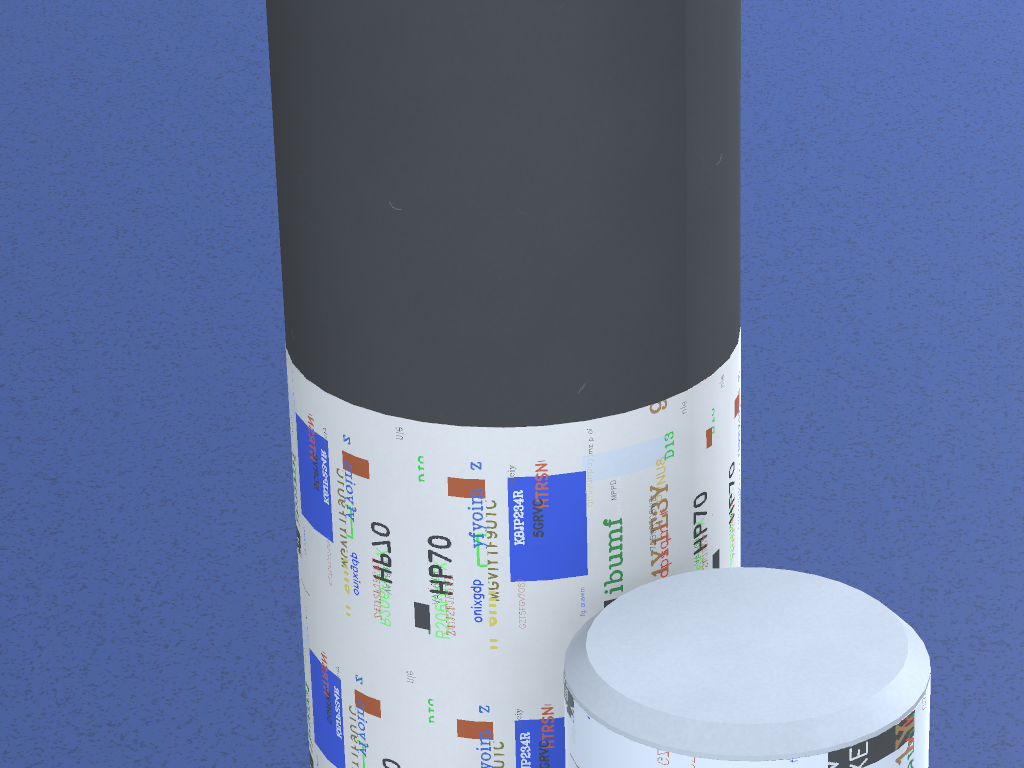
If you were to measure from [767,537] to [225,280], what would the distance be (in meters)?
0.24

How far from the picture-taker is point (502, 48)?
604mm

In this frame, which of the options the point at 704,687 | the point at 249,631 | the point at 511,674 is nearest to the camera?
the point at 704,687

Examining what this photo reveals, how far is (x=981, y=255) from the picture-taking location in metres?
1.10

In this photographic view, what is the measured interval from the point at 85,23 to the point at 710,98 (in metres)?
0.73

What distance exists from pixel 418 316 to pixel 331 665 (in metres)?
0.09

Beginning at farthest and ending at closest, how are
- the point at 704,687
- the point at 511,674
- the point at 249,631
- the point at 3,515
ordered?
the point at 3,515
the point at 249,631
the point at 511,674
the point at 704,687

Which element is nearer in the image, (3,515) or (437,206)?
(437,206)

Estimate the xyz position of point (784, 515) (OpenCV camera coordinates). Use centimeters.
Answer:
(7.4, 3.6, 94.0)

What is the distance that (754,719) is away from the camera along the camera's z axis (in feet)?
1.98

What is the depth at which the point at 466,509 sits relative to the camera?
25.29 inches

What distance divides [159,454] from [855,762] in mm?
414

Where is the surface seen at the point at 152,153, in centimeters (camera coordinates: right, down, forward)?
(-12.4, -8.0, 120.1)

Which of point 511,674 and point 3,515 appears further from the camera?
point 3,515

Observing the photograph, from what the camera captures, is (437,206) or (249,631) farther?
(249,631)

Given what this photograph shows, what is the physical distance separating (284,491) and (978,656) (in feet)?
0.68

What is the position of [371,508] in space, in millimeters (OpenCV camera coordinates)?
(-26, 23, 652)

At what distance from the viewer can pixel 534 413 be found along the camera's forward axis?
634 mm

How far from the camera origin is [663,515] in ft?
2.14

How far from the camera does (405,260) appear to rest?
625mm

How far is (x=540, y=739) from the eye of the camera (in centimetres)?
66.2

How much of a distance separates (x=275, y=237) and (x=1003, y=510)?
11.58 inches

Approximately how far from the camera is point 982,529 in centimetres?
92.9
